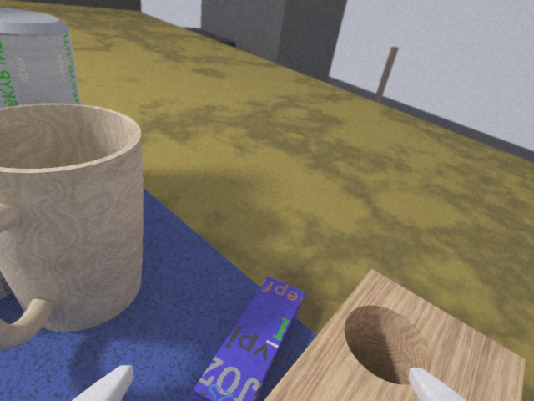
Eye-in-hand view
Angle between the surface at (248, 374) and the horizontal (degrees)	0°
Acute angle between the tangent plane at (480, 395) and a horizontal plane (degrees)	0°
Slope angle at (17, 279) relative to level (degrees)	86°
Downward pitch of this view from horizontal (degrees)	33°
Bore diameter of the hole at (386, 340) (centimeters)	3.9 centimeters
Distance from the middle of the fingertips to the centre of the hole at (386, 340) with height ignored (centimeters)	6.2 centimeters
